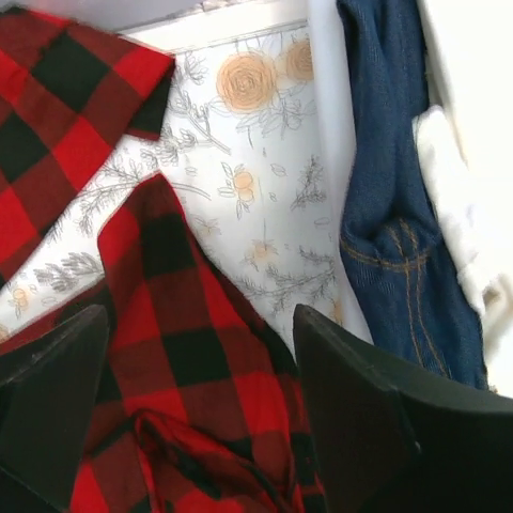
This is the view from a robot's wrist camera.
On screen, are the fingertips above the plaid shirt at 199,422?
yes
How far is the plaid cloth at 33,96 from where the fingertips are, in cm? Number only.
20.7
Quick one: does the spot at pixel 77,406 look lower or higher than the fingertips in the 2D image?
lower
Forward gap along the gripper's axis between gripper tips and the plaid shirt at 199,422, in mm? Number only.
15
